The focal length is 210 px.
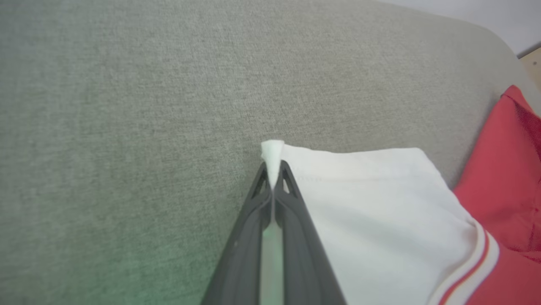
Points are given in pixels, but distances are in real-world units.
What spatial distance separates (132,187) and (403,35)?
297mm

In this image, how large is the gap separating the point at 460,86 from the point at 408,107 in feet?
0.376

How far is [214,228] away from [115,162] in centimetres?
5.5

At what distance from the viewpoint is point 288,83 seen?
0.465 ft

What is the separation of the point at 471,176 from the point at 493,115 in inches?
4.39

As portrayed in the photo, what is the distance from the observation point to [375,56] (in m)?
0.190

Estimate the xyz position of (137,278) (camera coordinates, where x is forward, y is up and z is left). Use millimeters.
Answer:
(82, -48, 55)

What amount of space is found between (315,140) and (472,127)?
19.3 centimetres

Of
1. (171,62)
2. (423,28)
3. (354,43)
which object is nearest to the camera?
(171,62)

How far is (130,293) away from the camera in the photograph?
8.0 centimetres

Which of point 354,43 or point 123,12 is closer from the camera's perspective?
point 123,12

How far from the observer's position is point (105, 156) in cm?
9.3

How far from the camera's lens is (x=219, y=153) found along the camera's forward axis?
0.109 metres

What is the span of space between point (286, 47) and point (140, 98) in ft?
0.356

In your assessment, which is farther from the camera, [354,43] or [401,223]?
[354,43]

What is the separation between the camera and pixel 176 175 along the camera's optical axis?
0.099 metres

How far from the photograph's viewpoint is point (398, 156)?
5.82 inches

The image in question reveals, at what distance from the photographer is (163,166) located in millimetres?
99

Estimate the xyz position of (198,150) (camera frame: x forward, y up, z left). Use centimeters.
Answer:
(10.7, 0.6, 3.8)

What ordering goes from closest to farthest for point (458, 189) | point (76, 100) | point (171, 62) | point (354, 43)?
point (76, 100) < point (171, 62) < point (458, 189) < point (354, 43)

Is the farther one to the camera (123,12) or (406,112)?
(406,112)

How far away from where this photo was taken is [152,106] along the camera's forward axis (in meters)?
0.107

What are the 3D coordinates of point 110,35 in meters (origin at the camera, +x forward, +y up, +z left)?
(0.116, 0.075, 0.095)
